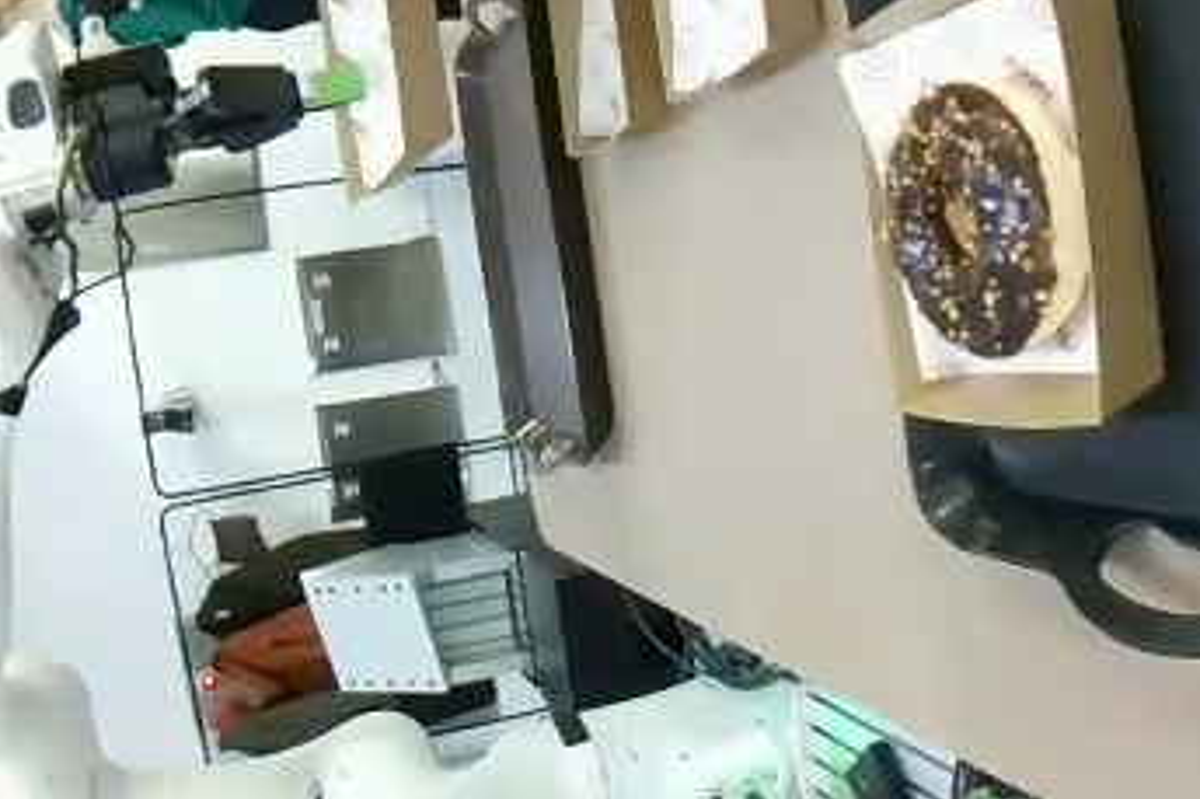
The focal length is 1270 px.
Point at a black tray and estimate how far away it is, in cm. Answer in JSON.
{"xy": [559, 329], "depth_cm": 102.9}
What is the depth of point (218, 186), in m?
4.027
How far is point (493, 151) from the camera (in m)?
1.148
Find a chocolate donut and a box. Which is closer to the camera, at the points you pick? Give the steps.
Chocolate donut: pixel (971, 214), depth ≈ 40.0 cm
Box: pixel (1009, 40), depth ≈ 36.3 cm
Comparison: 36.3 < 40.0
Closer to the camera: box
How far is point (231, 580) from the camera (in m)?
3.940
